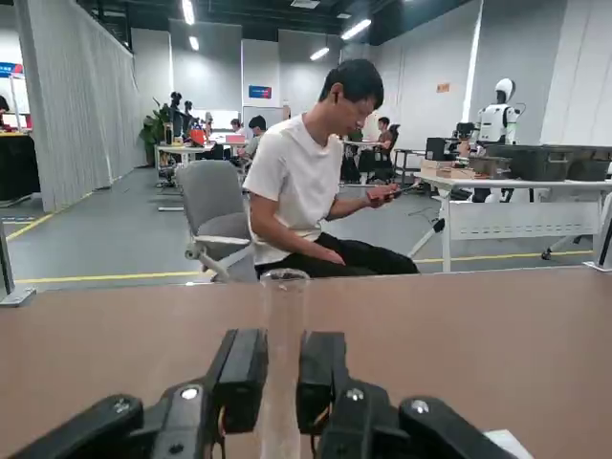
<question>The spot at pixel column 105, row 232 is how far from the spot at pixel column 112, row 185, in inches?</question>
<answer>Estimated: 109.0 in.</answer>
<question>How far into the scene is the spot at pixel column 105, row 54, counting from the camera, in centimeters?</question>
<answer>Maybe 535.7 cm.</answer>
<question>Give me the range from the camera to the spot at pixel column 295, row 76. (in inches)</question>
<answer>The depth is 243.8 in.</answer>
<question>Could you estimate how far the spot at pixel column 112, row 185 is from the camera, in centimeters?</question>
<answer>Approximately 586.1 cm.</answer>
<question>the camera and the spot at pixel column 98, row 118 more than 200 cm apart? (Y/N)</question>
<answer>Y</answer>
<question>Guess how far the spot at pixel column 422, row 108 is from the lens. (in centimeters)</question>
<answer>599.8 cm, roughly.</answer>
